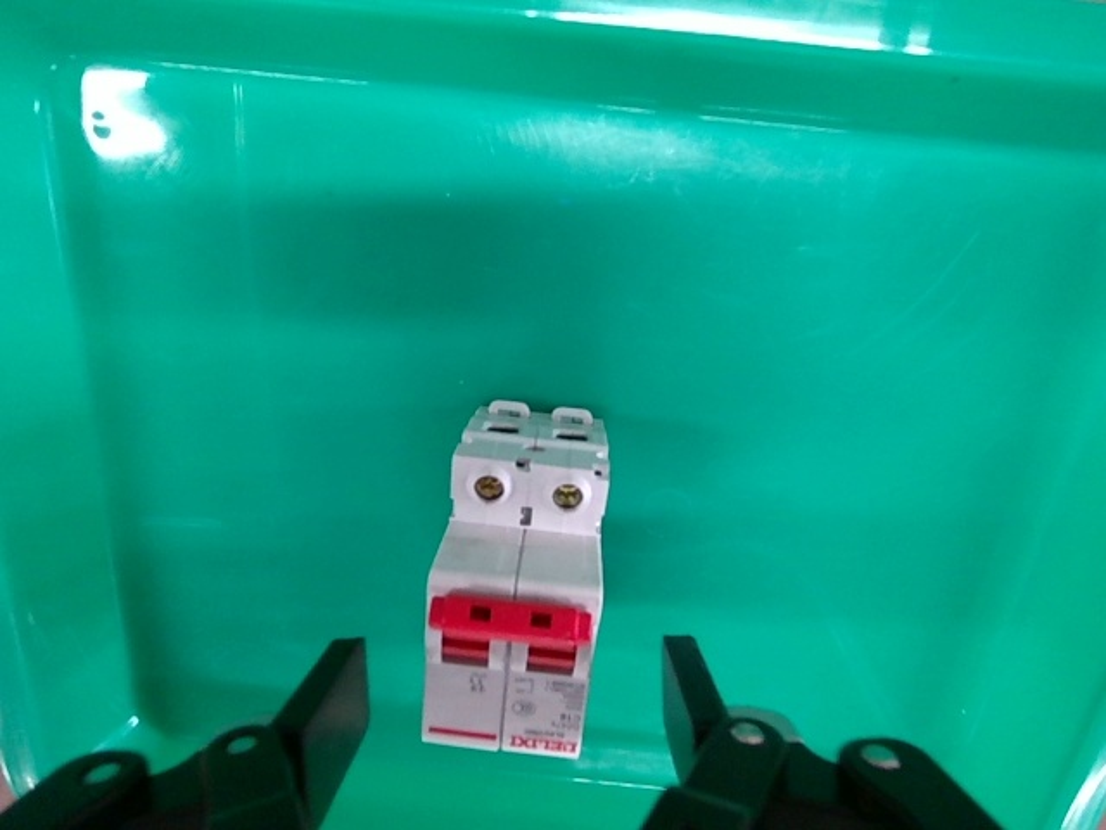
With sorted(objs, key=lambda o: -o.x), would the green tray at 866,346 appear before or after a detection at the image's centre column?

before

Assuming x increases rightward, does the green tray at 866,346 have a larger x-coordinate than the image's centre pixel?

yes

